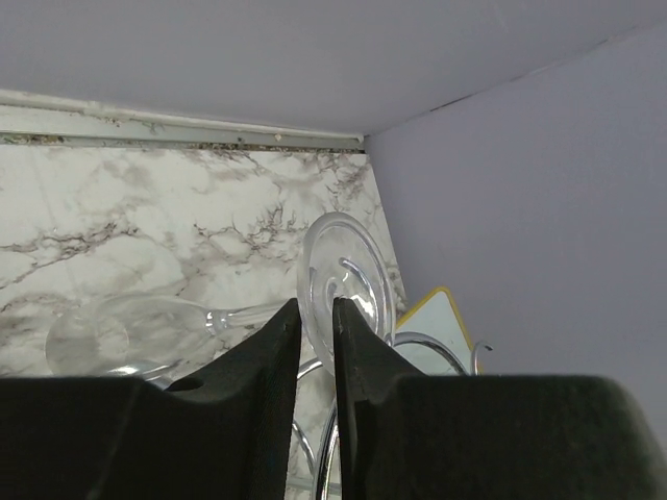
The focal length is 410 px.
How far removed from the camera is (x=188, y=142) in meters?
0.423

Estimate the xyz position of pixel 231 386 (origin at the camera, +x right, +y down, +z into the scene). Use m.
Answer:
(-0.018, 0.023, 0.070)

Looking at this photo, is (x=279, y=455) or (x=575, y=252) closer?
(x=279, y=455)

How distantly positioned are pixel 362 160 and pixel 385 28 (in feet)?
1.312

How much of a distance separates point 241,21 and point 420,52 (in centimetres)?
23.5

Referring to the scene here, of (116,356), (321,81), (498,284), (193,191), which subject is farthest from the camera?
(498,284)

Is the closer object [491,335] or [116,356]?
[116,356]

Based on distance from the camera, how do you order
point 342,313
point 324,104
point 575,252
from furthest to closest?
1. point 575,252
2. point 324,104
3. point 342,313

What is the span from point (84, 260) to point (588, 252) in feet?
2.393

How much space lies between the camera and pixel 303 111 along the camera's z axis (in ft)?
1.813

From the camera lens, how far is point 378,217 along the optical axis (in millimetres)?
777

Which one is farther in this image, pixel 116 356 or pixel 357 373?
pixel 116 356

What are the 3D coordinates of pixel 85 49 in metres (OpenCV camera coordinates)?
(-0.171, -0.140, 0.275)

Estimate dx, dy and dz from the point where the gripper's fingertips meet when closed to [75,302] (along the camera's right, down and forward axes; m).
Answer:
(-0.188, 0.017, 0.153)

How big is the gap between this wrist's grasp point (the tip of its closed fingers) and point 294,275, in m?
0.383

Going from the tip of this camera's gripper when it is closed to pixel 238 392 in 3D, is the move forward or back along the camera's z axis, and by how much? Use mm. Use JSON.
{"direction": "back", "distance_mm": 84}

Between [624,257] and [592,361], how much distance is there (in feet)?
0.642

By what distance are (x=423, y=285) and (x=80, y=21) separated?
71.9cm

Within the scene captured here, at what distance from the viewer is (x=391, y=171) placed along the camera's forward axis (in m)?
0.830

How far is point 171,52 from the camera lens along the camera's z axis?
308 millimetres

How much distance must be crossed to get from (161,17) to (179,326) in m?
0.248

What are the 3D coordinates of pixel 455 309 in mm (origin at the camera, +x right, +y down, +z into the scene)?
(173, 79, 597)

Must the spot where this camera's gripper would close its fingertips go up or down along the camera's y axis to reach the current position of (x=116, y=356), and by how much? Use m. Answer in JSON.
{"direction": "down", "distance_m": 0.061}

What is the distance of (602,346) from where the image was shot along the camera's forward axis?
2.328 ft

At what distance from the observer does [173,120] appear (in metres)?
0.412

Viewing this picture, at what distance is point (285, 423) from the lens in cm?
10.0

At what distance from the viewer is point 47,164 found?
30.4cm
